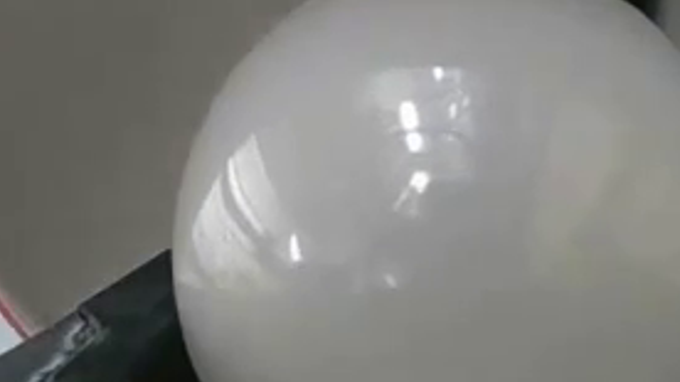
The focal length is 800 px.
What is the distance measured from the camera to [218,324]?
0.235ft

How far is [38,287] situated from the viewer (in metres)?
0.13

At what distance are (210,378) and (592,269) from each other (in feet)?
0.12

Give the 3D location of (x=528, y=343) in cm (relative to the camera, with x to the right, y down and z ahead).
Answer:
(1.5, 1.2, 6.5)

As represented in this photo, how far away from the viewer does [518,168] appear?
6.4cm

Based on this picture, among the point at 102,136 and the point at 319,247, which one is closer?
the point at 319,247

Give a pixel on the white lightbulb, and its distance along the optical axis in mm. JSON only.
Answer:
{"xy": [469, 237], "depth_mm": 64}

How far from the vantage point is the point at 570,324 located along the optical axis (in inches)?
2.55

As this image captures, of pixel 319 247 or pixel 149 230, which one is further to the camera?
pixel 149 230

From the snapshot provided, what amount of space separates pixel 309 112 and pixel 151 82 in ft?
0.20

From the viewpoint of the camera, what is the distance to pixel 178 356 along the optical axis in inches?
2.98

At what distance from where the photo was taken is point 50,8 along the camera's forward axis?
112mm

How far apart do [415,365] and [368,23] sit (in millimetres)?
30

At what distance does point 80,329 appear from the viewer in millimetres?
73

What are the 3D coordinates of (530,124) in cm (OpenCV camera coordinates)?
(1.6, -0.5, 6.5)

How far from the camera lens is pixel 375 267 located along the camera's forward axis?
0.07 m
